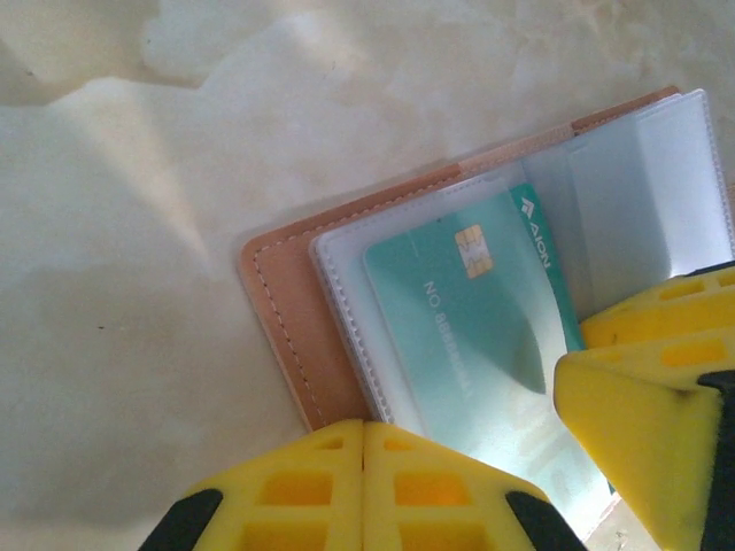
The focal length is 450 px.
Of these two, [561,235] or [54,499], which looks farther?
[561,235]

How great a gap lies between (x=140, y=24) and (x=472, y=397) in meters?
0.10

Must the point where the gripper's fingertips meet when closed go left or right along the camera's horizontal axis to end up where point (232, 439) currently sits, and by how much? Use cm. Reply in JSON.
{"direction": "left", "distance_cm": 2.5}

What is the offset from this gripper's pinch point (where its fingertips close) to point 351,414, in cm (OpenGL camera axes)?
(-0.2, 0.5, -0.3)

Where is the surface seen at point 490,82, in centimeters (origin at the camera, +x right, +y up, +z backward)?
(3.6, 5.3, -12.2)

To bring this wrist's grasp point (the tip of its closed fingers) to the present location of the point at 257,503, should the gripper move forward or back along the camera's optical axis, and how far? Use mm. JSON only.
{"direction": "back", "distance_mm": 30}

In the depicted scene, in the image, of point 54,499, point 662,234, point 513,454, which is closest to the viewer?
point 54,499

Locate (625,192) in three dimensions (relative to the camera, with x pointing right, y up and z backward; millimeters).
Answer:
(70, 23, -118)

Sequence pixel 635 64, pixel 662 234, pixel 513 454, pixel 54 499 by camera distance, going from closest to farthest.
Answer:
pixel 54 499
pixel 513 454
pixel 662 234
pixel 635 64

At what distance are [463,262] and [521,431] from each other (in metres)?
0.04

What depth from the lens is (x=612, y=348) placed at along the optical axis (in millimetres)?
97

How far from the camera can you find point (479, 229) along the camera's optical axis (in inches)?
3.95

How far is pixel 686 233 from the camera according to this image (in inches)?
5.11

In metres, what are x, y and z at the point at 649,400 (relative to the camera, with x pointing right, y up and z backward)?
(0.051, -0.021, -0.079)

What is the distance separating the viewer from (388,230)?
0.09 m

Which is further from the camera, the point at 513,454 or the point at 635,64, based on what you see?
the point at 635,64

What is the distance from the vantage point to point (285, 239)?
0.09 m

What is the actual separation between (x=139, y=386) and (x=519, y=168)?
0.09 meters

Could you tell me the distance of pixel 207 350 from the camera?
0.09 meters

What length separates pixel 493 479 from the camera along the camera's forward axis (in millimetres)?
67

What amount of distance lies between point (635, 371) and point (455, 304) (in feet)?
0.12

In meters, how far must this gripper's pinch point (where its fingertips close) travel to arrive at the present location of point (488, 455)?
0.03

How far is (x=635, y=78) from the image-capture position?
0.15 m

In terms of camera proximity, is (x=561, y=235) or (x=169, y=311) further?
(x=561, y=235)

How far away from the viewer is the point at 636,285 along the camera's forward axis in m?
0.12

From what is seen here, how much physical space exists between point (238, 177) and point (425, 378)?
2.20 inches

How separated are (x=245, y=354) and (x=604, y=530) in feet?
0.38
